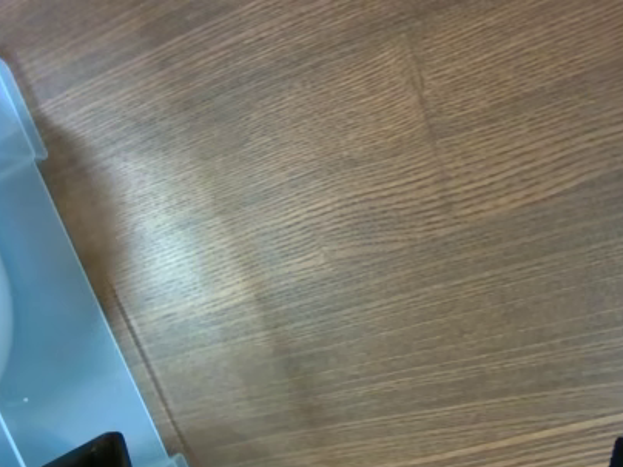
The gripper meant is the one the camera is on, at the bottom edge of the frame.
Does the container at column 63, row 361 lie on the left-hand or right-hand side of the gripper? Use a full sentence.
The lateral correction needed for the container at column 63, row 361 is to the left.
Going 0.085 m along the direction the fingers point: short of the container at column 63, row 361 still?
yes
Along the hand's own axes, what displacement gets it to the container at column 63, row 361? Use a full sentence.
The hand-frame displacement from the fingertips to the container at column 63, row 361 is 0.206 m to the left, 0.111 m down and 0.194 m forward.
